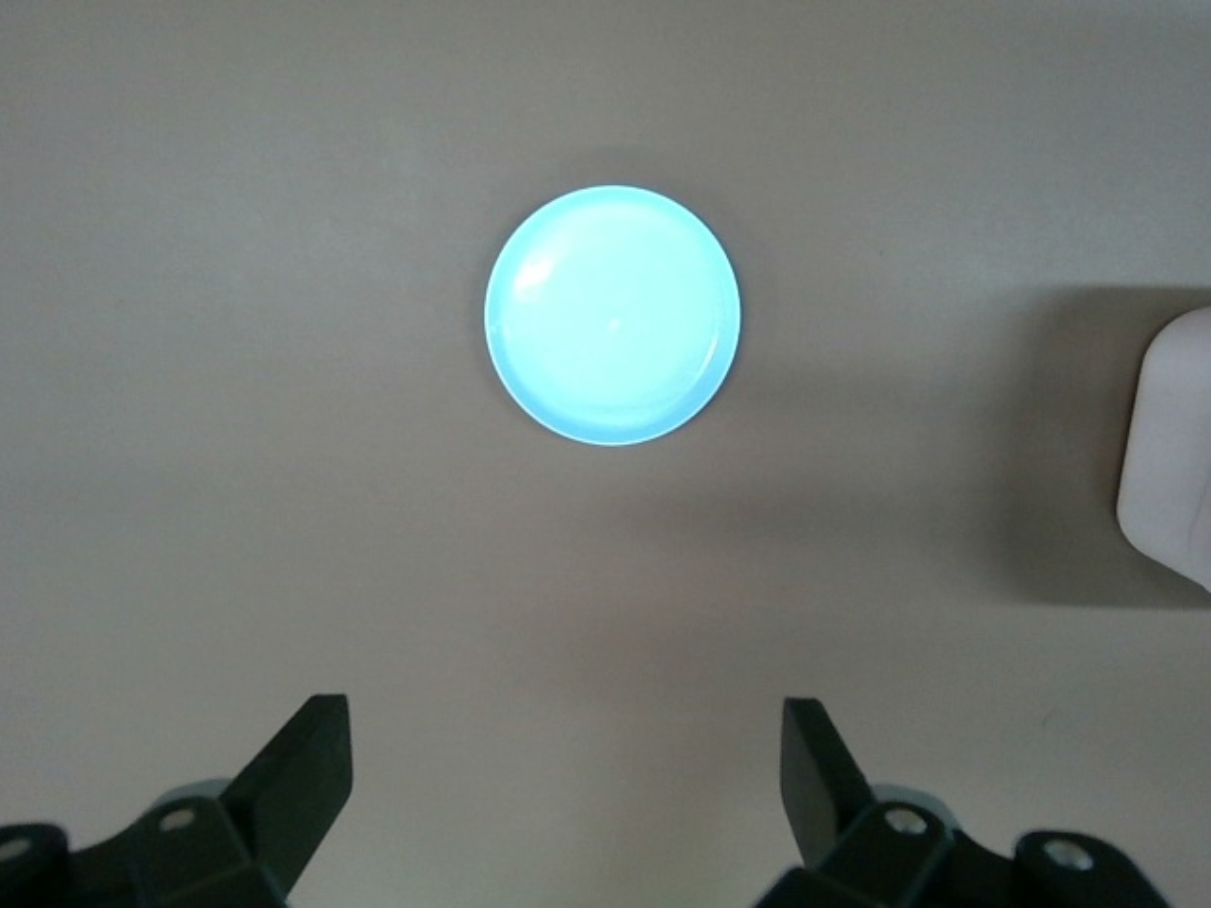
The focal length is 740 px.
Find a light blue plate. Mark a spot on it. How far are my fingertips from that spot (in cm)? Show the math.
Where the fingertips would meet: pixel (565, 739), depth ≈ 16.4 cm
Light blue plate: pixel (612, 311), depth ≈ 54.3 cm
Forward = object depth − fingertip depth = 54.3 − 16.4 = 37.9 cm
Right of the fingertips ≈ 1.1 cm
Down from the fingertips ≈ -17.4 cm
Total distance = √(forward² + right² + down²) = √(37.9² + 1.1² + (-17.4)²) = 41.7 cm
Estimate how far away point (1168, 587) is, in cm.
59.8
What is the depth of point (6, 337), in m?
0.547
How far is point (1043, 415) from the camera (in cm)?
56.8
